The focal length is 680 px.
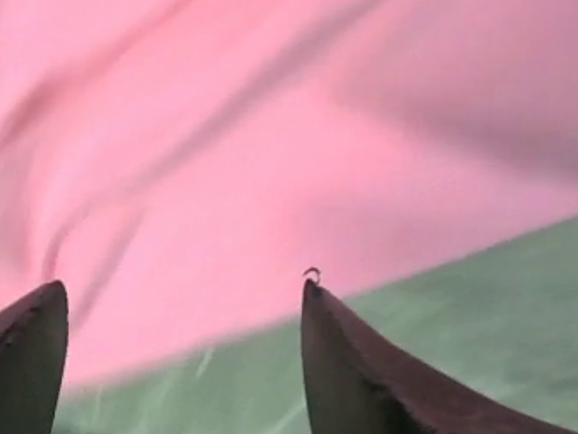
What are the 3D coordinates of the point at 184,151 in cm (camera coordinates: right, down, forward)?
(-4.0, -2.5, 25.2)

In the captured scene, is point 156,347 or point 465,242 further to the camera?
point 156,347

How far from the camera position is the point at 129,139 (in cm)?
25.0

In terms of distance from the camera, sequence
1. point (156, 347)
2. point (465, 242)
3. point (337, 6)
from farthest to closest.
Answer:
point (156, 347) → point (465, 242) → point (337, 6)

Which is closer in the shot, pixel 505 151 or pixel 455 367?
pixel 505 151

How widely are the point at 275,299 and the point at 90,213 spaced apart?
0.083 meters

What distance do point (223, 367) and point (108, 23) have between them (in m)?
0.153

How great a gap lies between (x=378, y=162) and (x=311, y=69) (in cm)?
4.0

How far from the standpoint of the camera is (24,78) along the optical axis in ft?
0.804

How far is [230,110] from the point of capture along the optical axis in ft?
0.796

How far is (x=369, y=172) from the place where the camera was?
24.4 cm

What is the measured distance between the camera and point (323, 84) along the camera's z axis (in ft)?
0.765

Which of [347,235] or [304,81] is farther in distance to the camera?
[347,235]

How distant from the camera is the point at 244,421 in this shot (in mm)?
306

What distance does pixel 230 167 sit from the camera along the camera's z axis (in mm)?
252

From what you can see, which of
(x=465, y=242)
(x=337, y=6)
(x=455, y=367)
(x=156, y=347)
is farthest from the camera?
(x=156, y=347)

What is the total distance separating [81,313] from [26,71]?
4.36 inches

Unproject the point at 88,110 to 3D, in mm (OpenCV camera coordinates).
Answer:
(-76, -40, 247)

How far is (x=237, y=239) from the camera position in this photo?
26.5 centimetres

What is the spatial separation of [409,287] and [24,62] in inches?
6.59

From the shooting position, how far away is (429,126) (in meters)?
0.233

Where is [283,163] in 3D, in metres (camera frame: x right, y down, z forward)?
(-0.002, -0.019, 0.248)

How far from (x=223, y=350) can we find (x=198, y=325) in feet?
0.053
